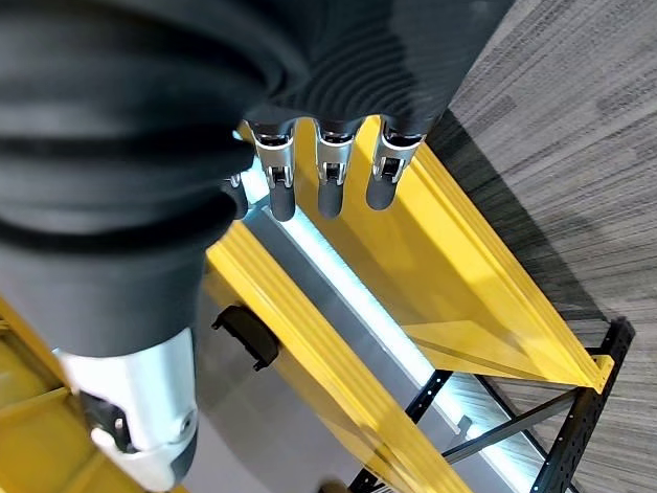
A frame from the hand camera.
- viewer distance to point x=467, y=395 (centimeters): 109
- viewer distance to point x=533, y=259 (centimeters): 72
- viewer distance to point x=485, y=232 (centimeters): 56
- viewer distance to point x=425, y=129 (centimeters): 12
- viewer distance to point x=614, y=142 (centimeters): 52
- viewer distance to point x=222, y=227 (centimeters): 6
